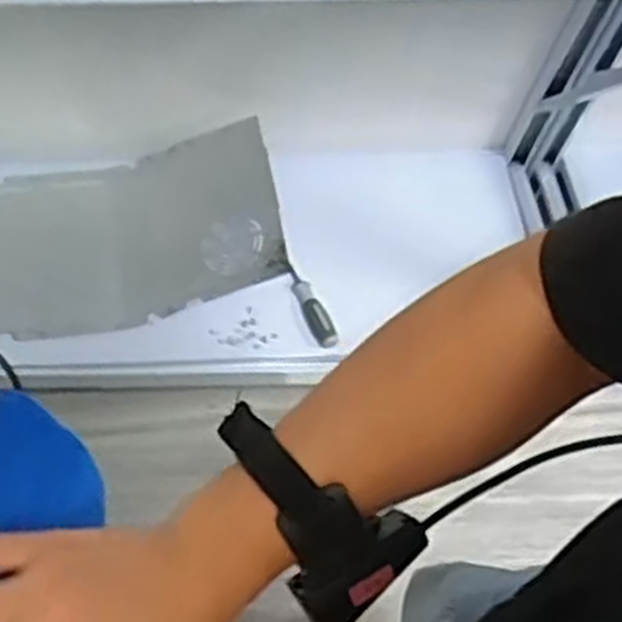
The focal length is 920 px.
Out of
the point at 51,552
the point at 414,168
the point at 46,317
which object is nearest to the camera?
the point at 51,552

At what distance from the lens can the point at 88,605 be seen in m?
0.400

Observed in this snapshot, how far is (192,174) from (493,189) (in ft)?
1.822

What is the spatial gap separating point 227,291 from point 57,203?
12.77 inches

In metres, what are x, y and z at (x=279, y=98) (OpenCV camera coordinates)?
(-0.052, -0.342, 1.453)

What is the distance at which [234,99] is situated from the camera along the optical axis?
143.3cm

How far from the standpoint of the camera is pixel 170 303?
54.65 inches

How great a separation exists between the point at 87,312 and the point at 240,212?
0.284 metres

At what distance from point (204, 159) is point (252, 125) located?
0.097m

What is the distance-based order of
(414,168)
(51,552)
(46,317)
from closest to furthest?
(51,552)
(46,317)
(414,168)

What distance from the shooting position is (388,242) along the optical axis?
163.3cm

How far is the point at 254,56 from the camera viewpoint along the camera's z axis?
4.390 feet

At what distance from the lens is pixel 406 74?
57.48 inches

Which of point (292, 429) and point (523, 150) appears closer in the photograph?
point (292, 429)

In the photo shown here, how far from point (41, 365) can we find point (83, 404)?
9.2cm

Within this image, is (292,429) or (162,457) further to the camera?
(162,457)

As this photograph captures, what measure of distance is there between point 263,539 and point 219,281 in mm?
991

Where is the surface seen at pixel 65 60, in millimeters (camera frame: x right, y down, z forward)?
(-357, -365, 1287)

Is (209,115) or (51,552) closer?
(51,552)

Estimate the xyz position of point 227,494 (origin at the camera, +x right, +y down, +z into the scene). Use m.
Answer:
(-0.040, 0.085, 0.438)

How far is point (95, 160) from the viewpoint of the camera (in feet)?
4.864

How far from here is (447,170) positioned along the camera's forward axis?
1650mm

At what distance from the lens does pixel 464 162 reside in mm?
1652
